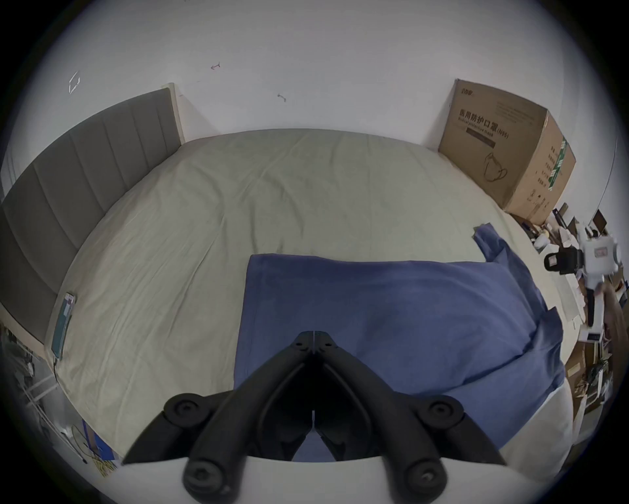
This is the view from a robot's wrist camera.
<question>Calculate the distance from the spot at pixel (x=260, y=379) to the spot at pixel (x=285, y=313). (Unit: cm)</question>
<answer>15.2cm</answer>
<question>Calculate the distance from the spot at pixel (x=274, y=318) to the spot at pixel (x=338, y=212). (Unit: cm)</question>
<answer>22.4cm</answer>
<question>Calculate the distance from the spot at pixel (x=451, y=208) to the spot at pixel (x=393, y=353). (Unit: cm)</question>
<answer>42.2cm</answer>
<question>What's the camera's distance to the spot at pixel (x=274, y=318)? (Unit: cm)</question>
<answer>20.7cm</answer>
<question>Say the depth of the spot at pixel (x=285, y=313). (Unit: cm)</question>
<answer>21.1cm</answer>
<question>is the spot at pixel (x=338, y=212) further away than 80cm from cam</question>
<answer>No</answer>
